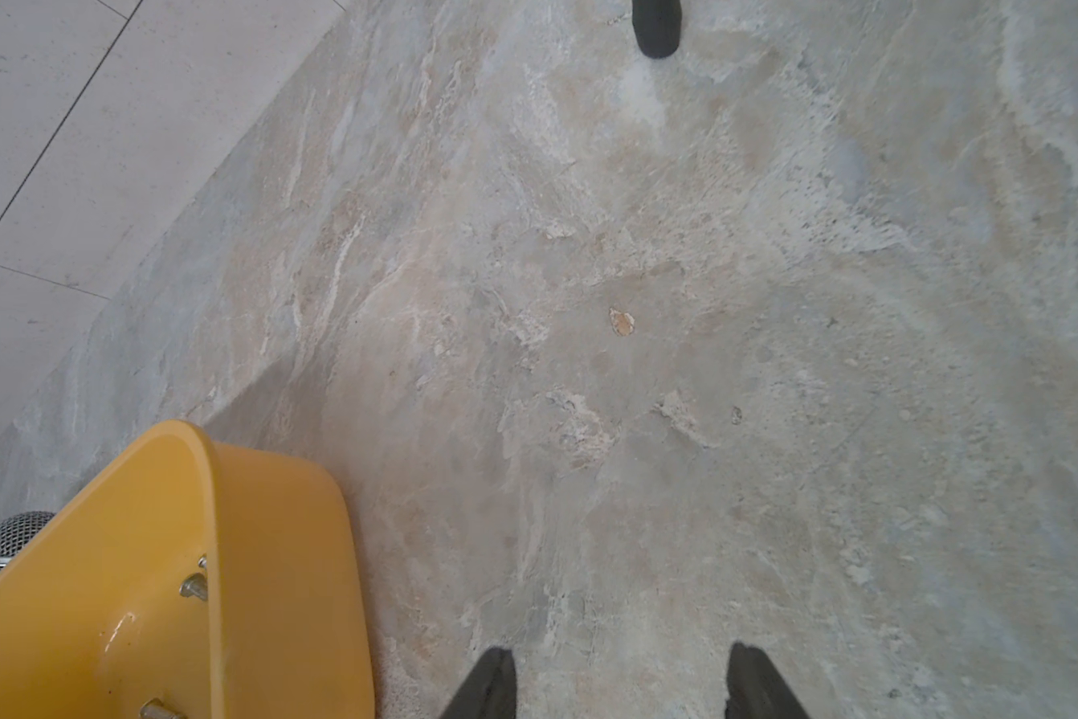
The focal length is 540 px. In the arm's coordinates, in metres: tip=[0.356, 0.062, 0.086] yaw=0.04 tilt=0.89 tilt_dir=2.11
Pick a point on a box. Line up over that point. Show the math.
Box: at (272, 520)
Spot straight below the gripper: (753, 619)
Offset right in the picture ~ -0.168 m
Offset up in the picture ~ 0.027 m
Picture right, in the arm's axes = (cos(yaw), sin(yaw)) = (cos(0.04), sin(0.04)) = (0.999, 0.040)
Picture up, in the arm's axes = (-sin(yaw), cos(yaw)) = (-0.040, 0.999)
Move = offset right * picture right + offset up * picture up = -0.168 * (0.999, 0.040) + 0.027 * (-0.040, 0.999) = (-0.169, 0.020) m
Goal = tip + move = (0.356, 0.062) + (-0.169, 0.020) = (0.187, 0.082) m
Distance to move = sqrt((-0.169)**2 + 0.020**2) = 0.170 m
Lined up before moving (within 0.02 m)? 0.170 >= 0.02, so no
